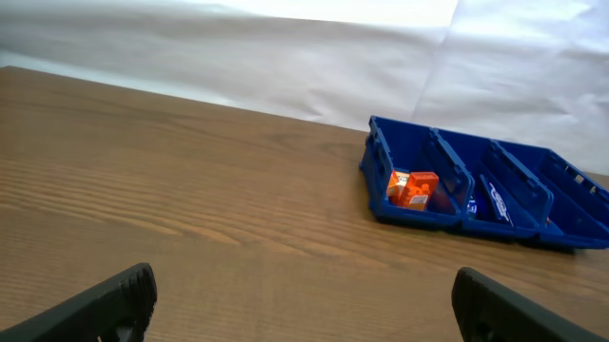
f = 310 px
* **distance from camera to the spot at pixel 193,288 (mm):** 272
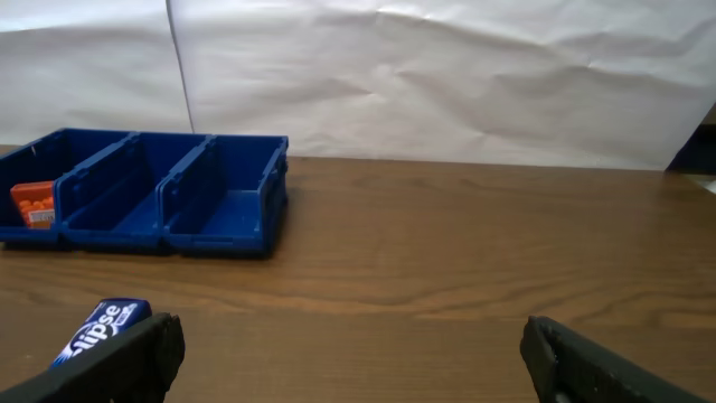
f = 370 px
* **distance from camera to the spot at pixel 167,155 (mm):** 476
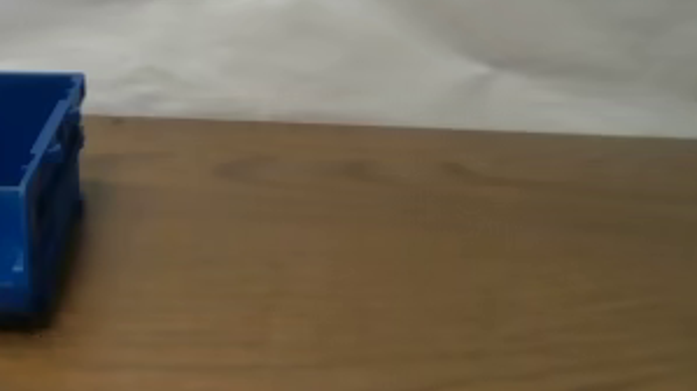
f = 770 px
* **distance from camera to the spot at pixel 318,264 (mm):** 443
